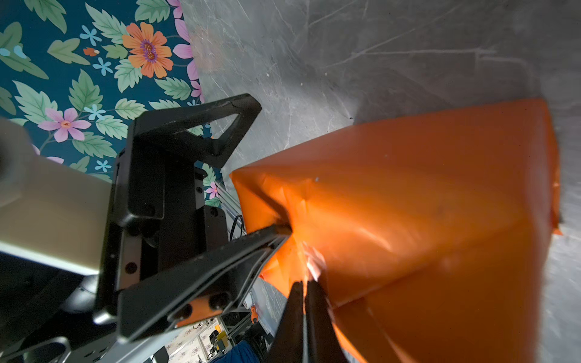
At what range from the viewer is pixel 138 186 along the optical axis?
0.121 m

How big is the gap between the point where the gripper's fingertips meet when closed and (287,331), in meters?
0.028

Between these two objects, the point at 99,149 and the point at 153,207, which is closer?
the point at 153,207

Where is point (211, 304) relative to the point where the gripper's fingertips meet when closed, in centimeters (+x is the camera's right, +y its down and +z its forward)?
(-5.1, 1.7, 1.9)

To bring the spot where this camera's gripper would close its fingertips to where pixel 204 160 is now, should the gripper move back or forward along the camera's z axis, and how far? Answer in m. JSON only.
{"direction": "forward", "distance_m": 0.074}

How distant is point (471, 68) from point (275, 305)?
669 mm

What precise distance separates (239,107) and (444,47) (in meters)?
0.140

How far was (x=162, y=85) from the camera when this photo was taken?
0.514 m

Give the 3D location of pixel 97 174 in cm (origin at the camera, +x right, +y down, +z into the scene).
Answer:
(-49.9, -0.3, 48.9)

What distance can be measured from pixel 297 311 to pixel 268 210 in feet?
0.149

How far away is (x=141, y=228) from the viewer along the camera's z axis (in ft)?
0.403

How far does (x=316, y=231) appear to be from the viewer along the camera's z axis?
0.257 feet

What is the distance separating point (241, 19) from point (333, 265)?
13.07 inches

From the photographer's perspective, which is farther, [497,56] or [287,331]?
[497,56]

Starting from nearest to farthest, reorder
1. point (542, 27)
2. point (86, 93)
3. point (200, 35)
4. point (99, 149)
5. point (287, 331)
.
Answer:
point (287, 331), point (542, 27), point (200, 35), point (86, 93), point (99, 149)

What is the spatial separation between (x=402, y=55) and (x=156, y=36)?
57.8cm

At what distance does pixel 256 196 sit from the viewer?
0.109m

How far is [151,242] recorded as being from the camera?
128 mm

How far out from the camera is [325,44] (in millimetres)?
199

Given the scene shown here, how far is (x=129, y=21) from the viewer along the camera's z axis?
17.42 inches

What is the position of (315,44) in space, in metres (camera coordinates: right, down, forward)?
(0.012, -0.126, 0.207)

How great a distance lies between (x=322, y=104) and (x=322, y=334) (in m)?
0.203

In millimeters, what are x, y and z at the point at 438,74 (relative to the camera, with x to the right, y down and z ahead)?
(93, -66, 141)

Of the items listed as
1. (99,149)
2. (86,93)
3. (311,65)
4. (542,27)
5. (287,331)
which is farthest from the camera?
(99,149)

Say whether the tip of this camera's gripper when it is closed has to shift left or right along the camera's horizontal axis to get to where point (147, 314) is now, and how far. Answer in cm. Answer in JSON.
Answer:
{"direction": "left", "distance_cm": 6.5}

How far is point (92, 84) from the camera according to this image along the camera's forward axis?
0.435 meters

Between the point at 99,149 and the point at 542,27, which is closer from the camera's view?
the point at 542,27
